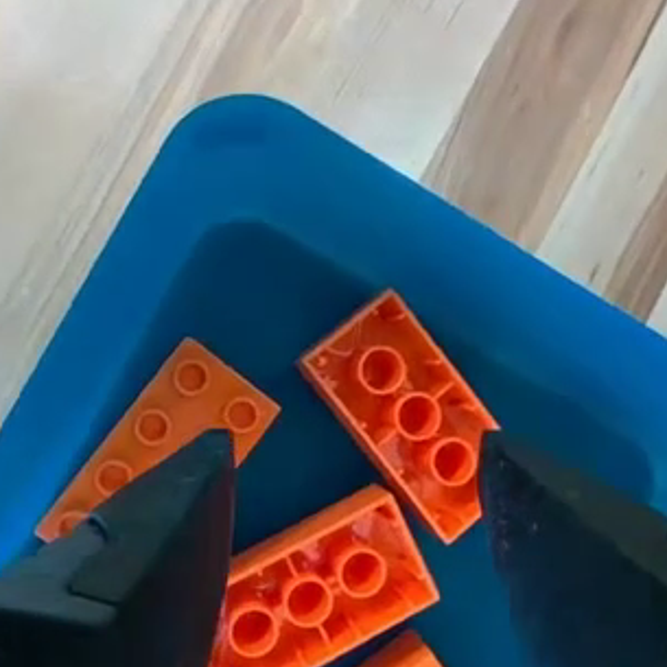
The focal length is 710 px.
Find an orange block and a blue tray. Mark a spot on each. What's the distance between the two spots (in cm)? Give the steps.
Orange block: at (331, 580), depth ≈ 19.7 cm
Blue tray: at (272, 228), depth ≈ 20.4 cm
Gap across the image ≈ 10.0 cm
Depth gap = 20.4 − 19.7 = 0.7 cm
Straight-line distance = √(gap across the image² + depth gap²) = √(10.0² + 0.7²) = 10.0 cm
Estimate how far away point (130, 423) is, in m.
0.19
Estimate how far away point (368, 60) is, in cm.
21.0
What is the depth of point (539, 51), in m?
0.22
